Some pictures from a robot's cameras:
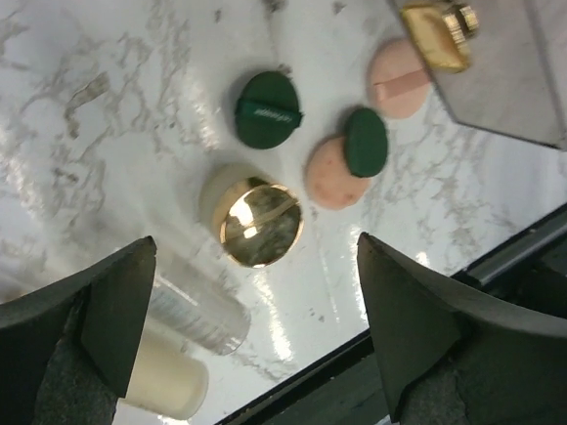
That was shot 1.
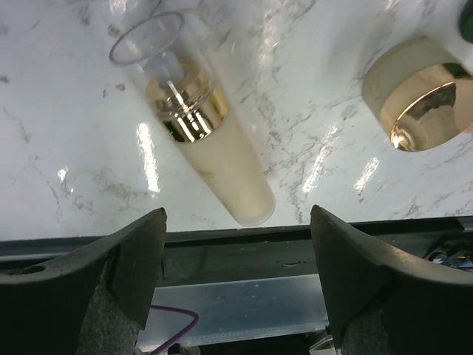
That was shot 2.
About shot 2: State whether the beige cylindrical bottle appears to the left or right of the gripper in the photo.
right

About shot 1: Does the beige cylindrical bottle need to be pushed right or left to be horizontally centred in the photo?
right

